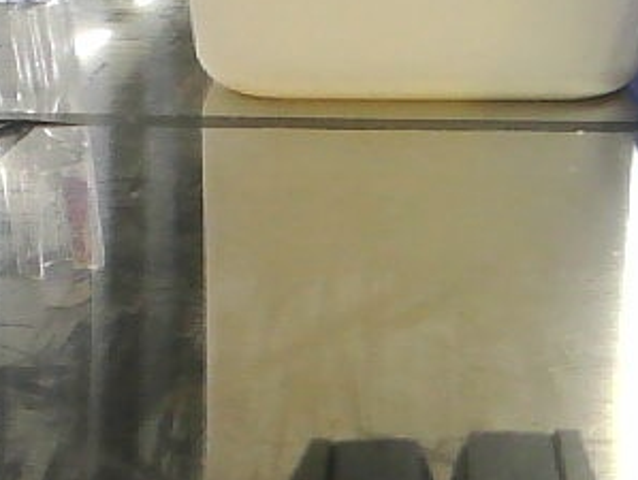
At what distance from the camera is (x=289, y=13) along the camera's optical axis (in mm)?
481

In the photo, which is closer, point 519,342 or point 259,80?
point 519,342

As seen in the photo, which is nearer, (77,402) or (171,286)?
(77,402)

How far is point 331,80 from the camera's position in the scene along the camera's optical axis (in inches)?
19.57

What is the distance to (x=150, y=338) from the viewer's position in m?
0.31

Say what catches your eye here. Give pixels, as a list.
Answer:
- steel table (419, 297)

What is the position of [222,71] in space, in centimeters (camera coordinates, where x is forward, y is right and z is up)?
(50.3, -4.4, 7.9)

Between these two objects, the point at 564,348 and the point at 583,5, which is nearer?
the point at 564,348

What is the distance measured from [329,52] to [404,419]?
0.26 meters

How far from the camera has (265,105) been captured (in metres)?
0.51

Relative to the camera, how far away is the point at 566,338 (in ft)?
0.99

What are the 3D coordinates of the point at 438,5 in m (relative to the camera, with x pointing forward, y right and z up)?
(0.475, 0.054, 0.107)

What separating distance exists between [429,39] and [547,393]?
25.1cm

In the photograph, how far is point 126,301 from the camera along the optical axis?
1.069 ft

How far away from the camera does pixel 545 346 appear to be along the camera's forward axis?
29.6cm

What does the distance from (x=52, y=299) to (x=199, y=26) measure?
0.21m

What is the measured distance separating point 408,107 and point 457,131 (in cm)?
4.3

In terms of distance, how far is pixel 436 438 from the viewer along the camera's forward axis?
0.26 metres
